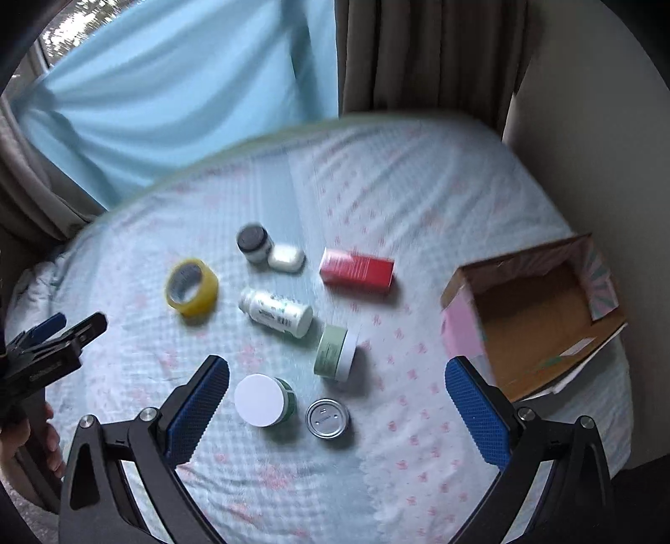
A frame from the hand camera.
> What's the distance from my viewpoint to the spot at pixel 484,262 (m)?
I'd say 0.267 metres.
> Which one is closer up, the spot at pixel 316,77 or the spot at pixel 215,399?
The spot at pixel 215,399 is closer to the camera.
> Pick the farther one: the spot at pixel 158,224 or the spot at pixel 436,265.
Looks like the spot at pixel 158,224.
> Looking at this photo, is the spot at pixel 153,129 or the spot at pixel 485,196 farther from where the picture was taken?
I'd go with the spot at pixel 153,129.
